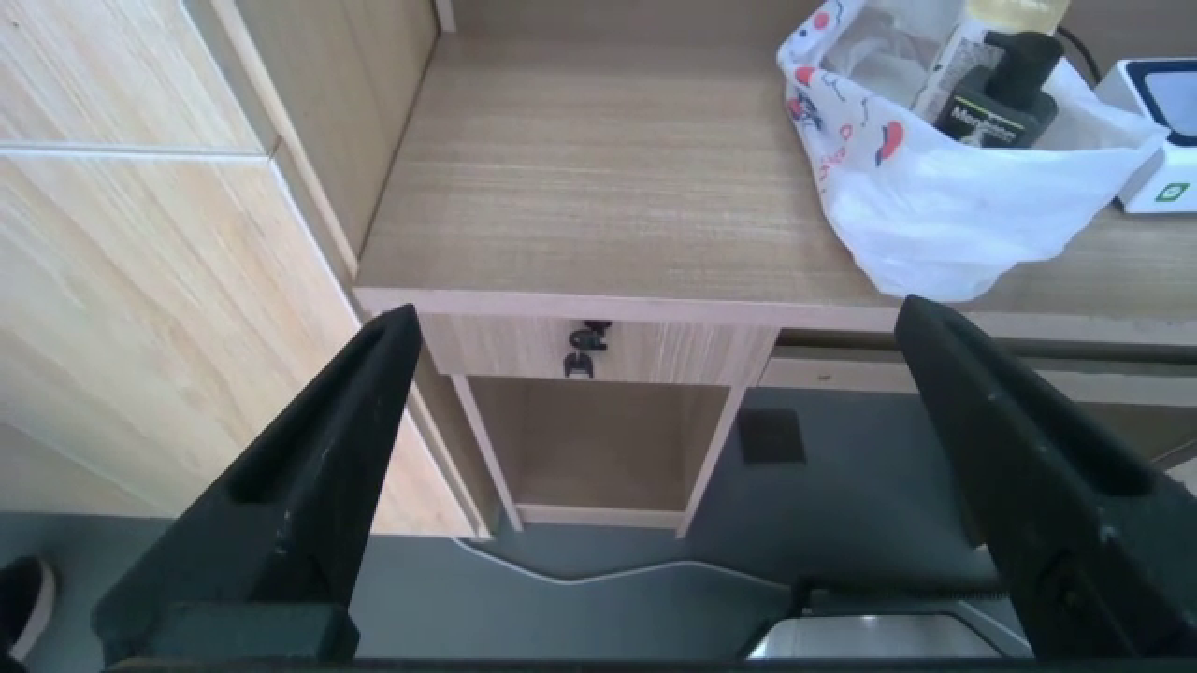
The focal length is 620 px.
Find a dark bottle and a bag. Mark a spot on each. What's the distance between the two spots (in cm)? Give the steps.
Dark bottle: pixel (999, 111), depth ≈ 40.0 cm
Bag: pixel (945, 208), depth ≈ 36.5 cm
Gap across the image ≈ 9.2 cm
Depth gap = 40.0 - 36.5 = 3.5 cm
Total distance = √(gap across the image² + depth gap²) = √(9.2² + 3.5²) = 9.8 cm
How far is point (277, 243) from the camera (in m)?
0.398
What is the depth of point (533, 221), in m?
0.462
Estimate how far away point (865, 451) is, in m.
1.142
